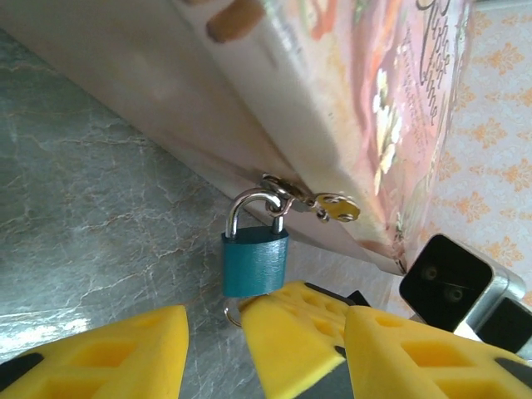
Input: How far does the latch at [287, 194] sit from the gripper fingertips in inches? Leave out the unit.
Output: 1.6
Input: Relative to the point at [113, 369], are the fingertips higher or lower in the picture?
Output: higher
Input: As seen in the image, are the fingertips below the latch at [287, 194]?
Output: yes
